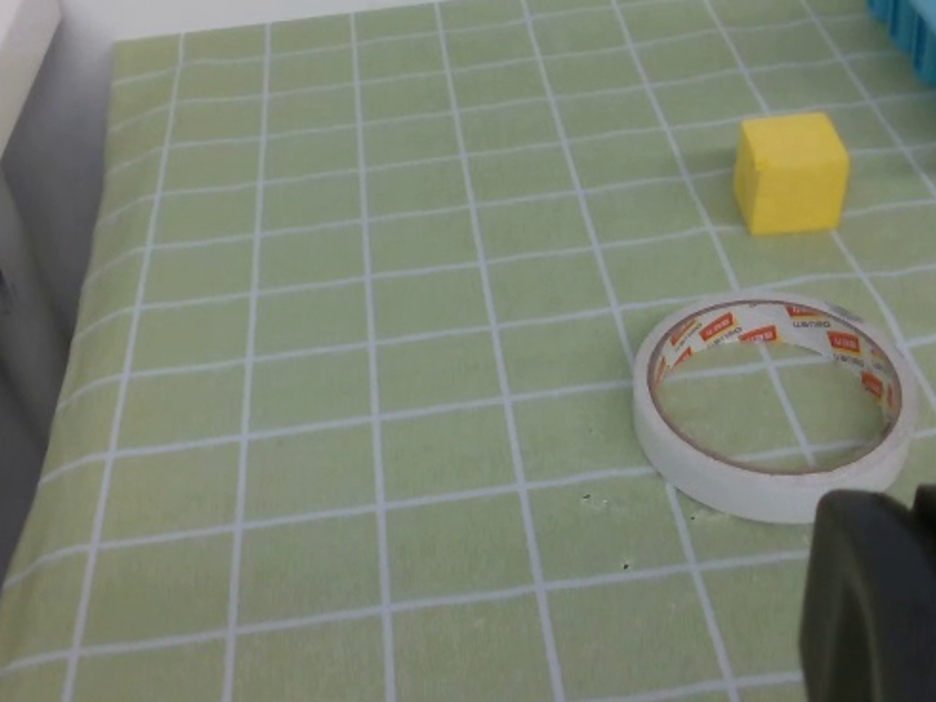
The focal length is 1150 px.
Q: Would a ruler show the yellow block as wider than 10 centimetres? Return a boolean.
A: False
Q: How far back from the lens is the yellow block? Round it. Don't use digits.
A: Forty-nine centimetres
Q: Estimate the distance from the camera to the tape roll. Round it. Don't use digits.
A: Forty-three centimetres
